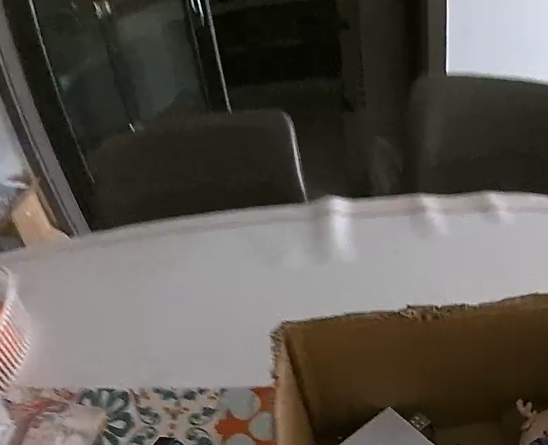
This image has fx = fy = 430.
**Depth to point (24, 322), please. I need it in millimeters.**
~521 mm

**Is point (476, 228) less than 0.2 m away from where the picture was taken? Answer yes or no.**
no

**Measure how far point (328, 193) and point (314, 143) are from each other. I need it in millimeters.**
~545 mm

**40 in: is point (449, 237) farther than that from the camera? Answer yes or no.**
no

